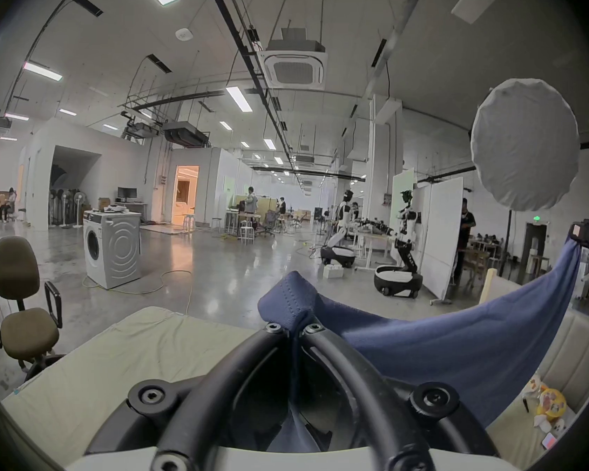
camera to the surface at x=263, y=147 distance pls
1. 16.04 m
2. 7.46 m
3. 5.08 m
4. 10.94 m
2.
Hey, which is nearer the camera, the surface at x=204, y=130 or the surface at x=213, y=257?
1. the surface at x=204, y=130
2. the surface at x=213, y=257
2.
I wonder if the surface at x=218, y=279 is further away from the camera than the surface at x=348, y=252.
1. No
2. Yes
1.
Give me the range from the camera to the surface at x=363, y=275.
1. 5.72 m
2. 2.13 m
3. 9.38 m
4. 3.49 m
4.
Depth to the surface at x=403, y=287, please.
1. 0.23 m
2. 1.12 m
3. 0.51 m
4. 2.45 m
4.
Taking depth into account, what's the distance between the surface at x=218, y=279 and the surface at x=348, y=252?
1. 4.47 m
2. 0.82 m
3. 2.54 m
4. 1.45 m
3.
